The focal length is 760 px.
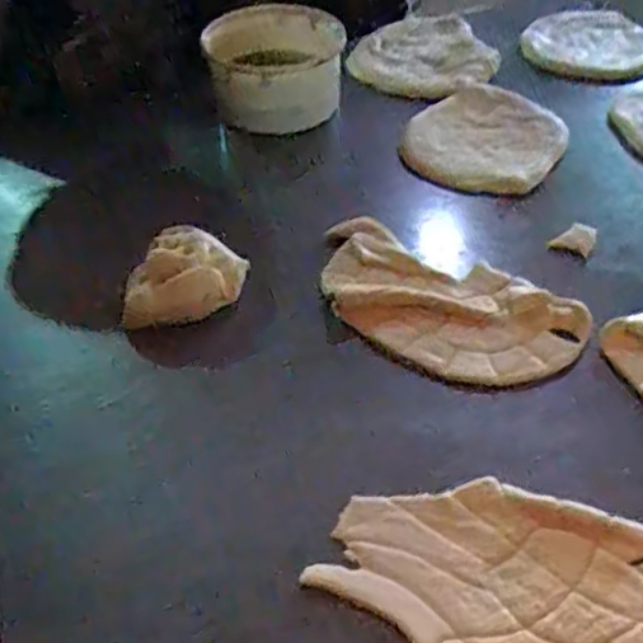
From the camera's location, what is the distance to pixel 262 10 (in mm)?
1305

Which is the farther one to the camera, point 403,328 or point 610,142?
point 610,142

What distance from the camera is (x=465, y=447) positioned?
767mm

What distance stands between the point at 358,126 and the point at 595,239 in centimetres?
46.9

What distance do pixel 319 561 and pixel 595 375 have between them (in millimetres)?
364

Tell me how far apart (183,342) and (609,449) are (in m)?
0.506

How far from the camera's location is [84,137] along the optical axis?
1265 mm

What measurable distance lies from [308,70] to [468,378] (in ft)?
1.901

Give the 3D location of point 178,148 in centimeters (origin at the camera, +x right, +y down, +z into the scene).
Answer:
(-23.9, -29.0, 127.5)

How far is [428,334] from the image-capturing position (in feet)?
2.937

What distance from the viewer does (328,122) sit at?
127.9 centimetres

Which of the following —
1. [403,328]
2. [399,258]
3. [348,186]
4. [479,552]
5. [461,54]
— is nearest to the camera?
[479,552]

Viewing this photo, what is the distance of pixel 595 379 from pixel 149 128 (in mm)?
814

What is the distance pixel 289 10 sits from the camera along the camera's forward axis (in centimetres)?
132.6

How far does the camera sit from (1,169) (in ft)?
3.756

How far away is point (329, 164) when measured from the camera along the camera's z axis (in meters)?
1.273

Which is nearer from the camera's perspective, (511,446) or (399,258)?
(511,446)

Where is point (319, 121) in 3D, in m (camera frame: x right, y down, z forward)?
(-0.003, -0.333, 1.258)

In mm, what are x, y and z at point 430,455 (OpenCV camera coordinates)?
(109, 134, 763)

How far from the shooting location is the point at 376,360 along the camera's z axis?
2.880ft

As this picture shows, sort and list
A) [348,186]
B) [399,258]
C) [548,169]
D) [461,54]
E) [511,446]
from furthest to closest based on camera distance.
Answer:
1. [461,54]
2. [348,186]
3. [548,169]
4. [399,258]
5. [511,446]

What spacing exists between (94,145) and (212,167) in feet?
0.726
